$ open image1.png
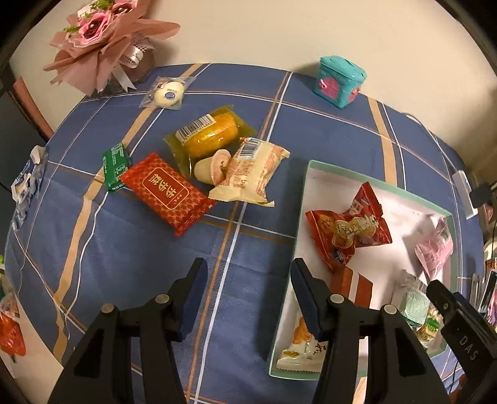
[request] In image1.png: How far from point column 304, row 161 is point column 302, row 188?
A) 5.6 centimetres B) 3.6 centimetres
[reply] A)
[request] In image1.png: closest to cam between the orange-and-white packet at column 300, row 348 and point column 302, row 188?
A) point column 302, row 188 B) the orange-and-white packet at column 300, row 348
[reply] B)
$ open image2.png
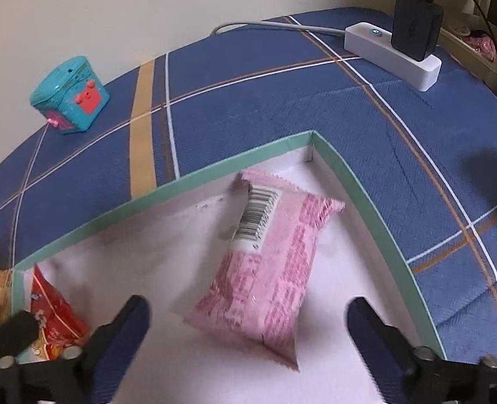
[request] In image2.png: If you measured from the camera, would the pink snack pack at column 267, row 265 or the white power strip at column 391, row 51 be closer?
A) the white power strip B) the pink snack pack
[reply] B)
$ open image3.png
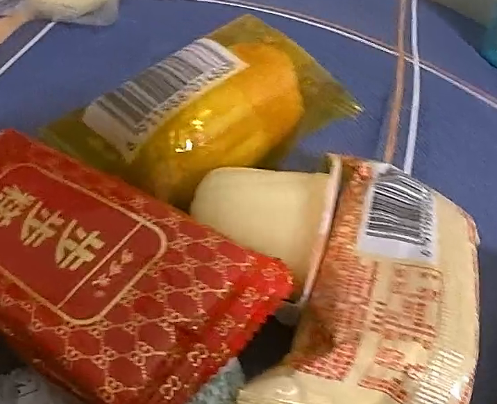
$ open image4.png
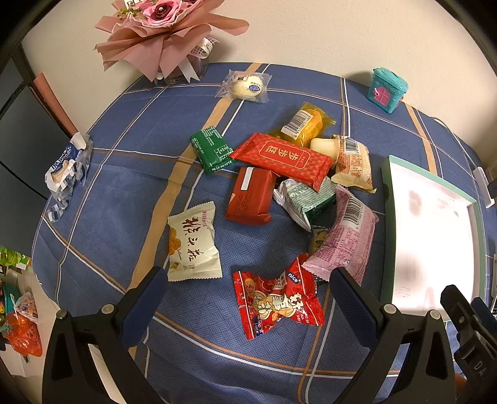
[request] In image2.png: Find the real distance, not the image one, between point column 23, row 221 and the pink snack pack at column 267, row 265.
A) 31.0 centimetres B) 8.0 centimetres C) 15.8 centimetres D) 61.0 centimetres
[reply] A)
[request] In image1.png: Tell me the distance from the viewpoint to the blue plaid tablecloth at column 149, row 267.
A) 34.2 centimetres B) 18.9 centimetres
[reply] B)
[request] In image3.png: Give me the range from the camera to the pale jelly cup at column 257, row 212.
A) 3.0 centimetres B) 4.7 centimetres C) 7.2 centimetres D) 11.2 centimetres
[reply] D)
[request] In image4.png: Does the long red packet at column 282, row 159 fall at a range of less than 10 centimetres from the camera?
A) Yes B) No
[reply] B)
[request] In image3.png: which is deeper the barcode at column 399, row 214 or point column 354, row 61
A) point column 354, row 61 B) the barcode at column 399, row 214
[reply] A)
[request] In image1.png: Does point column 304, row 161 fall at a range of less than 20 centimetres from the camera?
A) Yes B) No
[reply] B)
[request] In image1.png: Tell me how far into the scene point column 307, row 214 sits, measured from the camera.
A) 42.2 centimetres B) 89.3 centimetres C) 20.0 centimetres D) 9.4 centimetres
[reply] C)
